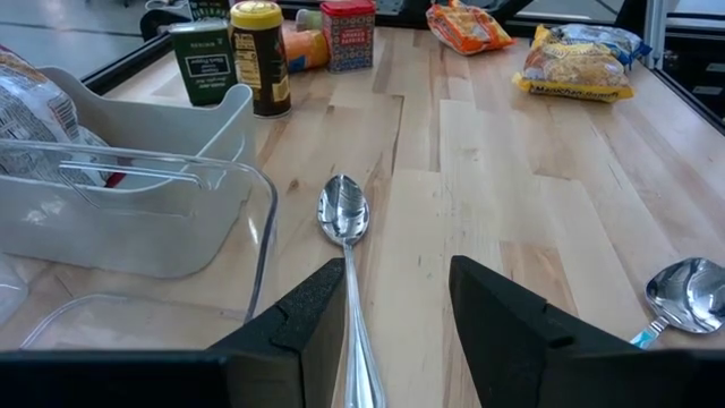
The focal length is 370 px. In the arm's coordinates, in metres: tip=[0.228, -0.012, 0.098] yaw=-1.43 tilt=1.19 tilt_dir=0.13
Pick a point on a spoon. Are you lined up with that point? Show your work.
Spoon: pixel (342, 215)
Going straight down, the gripper lands: below the image
Error right in the image ~ -0.025 m
Error up in the image ~ 0.131 m
Image right, in the arm's axes = (cos(yaw), sin(yaw)) = (cos(-1.43), sin(-1.43)) = (0.140, -0.990)
Image up, in the arm's axes = (-sin(yaw), cos(yaw)) = (0.990, 0.140)
Move = error right * image right + error up * image up = -0.025 * (0.140, -0.990) + 0.131 * (0.990, 0.140) = (0.126, 0.043) m
Target = tip + move = (0.228, -0.012) + (0.126, 0.043) = (0.354, 0.031) m
Distance to move = sqrt(0.126**2 + 0.043**2) = 0.133 m
Lined up (within 0.02 m)? 0.133 >= 0.02, so no
